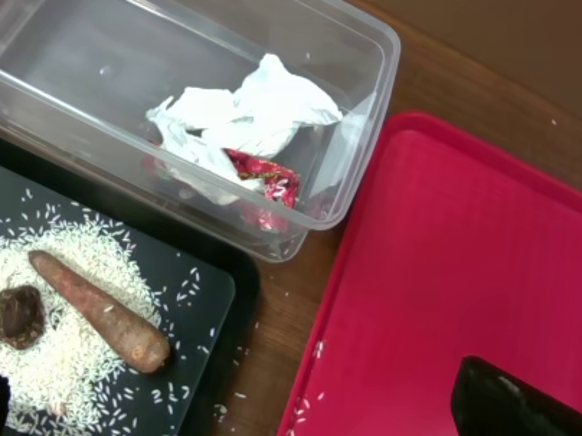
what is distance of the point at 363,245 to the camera about 42.8 cm
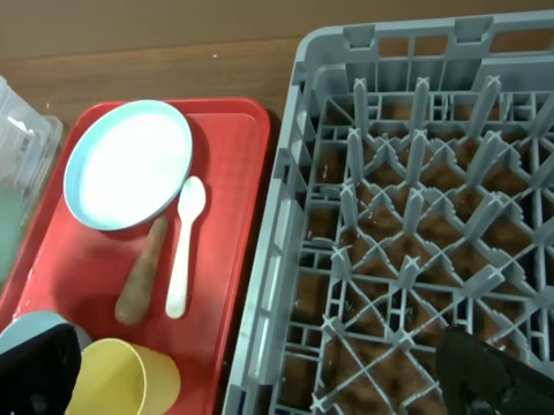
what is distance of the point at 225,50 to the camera about 52.3 cm
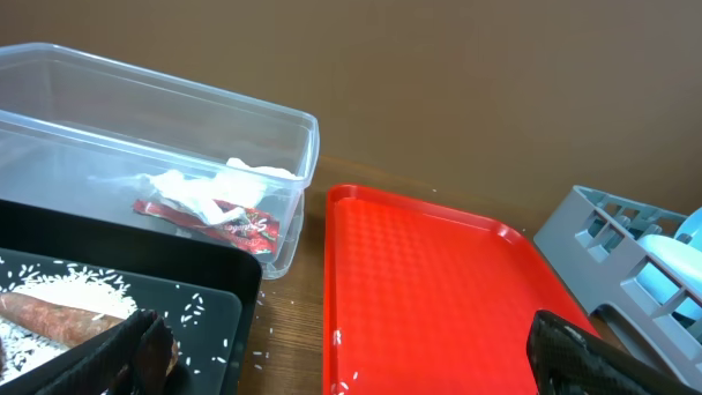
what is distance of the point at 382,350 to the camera about 31.3 cm
